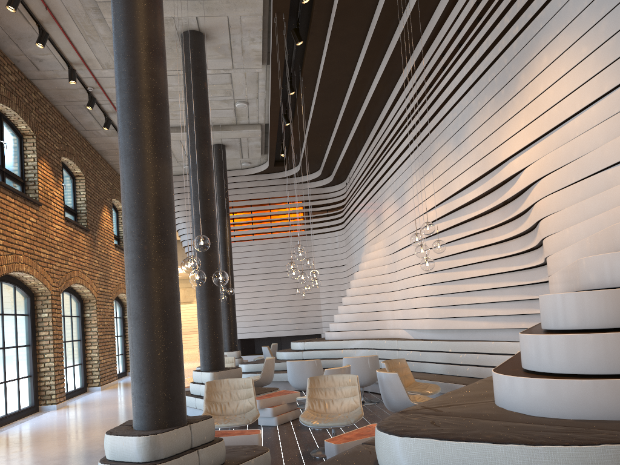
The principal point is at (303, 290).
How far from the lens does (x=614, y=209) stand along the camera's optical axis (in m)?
3.47

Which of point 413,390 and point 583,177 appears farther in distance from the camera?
point 413,390

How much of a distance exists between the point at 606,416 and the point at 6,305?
31.1 ft

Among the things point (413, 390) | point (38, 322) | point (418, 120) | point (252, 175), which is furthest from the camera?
point (252, 175)

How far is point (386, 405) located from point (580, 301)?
3.75 meters

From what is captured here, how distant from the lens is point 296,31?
8.38 m

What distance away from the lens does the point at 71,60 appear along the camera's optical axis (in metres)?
9.26

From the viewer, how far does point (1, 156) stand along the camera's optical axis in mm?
9120

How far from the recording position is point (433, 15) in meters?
7.26

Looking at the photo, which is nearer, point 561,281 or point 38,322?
point 561,281

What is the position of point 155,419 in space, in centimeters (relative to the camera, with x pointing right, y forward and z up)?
(-101, 366, -89)

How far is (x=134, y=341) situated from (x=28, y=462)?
11.0ft

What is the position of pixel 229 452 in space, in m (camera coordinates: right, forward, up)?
(-0.61, 4.36, -1.33)

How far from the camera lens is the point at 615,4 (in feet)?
12.2

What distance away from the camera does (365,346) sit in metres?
10.3

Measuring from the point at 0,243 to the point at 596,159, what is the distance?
8.15 meters

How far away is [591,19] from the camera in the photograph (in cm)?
400

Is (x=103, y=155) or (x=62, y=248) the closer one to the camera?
(x=62, y=248)

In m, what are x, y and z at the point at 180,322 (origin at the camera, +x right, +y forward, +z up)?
(-0.89, 3.88, -0.23)

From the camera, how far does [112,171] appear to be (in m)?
15.5

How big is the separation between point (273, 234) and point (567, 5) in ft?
41.3

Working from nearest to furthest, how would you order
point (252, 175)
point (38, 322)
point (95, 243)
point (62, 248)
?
point (38, 322)
point (62, 248)
point (95, 243)
point (252, 175)

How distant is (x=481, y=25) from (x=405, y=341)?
5001 millimetres
